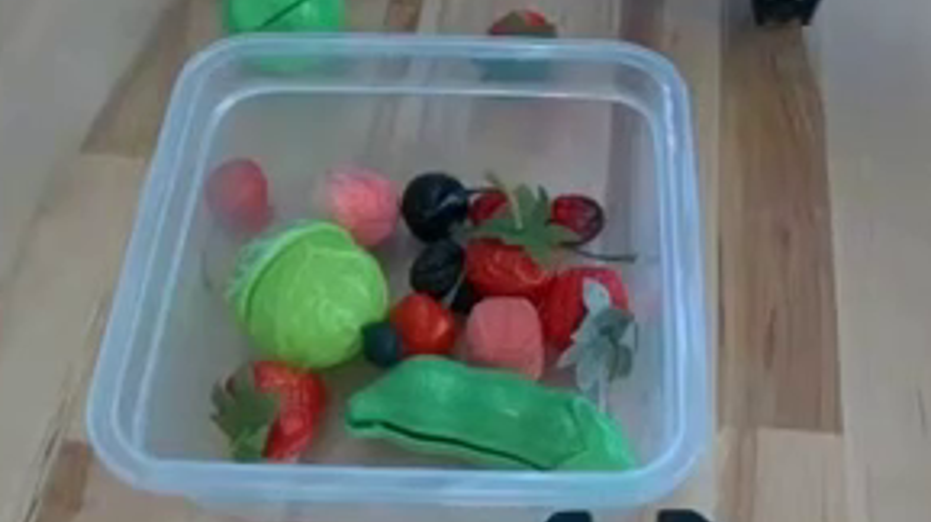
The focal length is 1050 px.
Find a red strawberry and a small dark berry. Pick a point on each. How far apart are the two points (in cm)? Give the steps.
Red strawberry: pixel (272, 394), depth ≈ 33.5 cm
Small dark berry: pixel (436, 265), depth ≈ 35.7 cm
Difference in the image plane ≈ 6.7 cm
Depth difference = 35.7 - 33.5 = 2.2 cm
Total distance = sqrt(difference in the image plane^2 + depth difference^2) = sqrt(6.7^2 + 2.2^2) = 7.1 cm
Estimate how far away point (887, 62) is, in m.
0.445
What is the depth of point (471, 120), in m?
0.423
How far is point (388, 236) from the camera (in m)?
0.388
